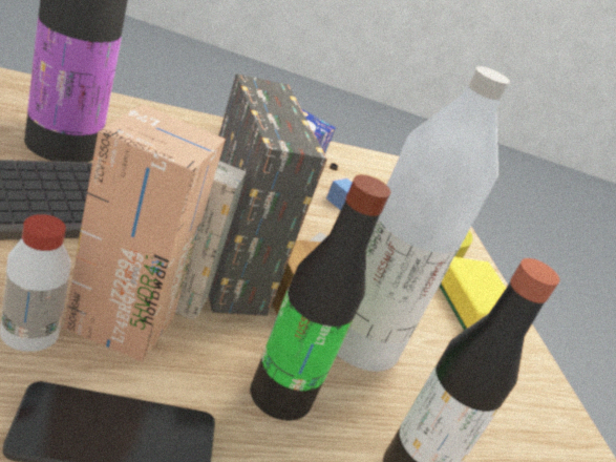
### What's the range from the camera to the phone at pixel column 111, row 436 in centimetres?
52.3 cm

### Estimate the distance between the camera and the box at pixel column 140, row 228. [centimetres]
53.6 cm

### Distance of the bottle at pixel column 425, row 219 from the lens in centimetres?
59.2 cm

### What's the distance to point column 198, row 444 from the camera position in centimetres?
54.1 cm

### Say which is more distant from the camera: point column 354, row 215 or point column 376, row 292.
point column 376, row 292

### how far away is point column 280, row 457 from the camera in this shot
[centimetres]
56.6 cm

### How far into the scene is point column 185, row 142, counting from the camera in centimetres?
53.1 cm

### What's the depth of point column 527, row 309 in this frame in centimetres?
48.0 cm

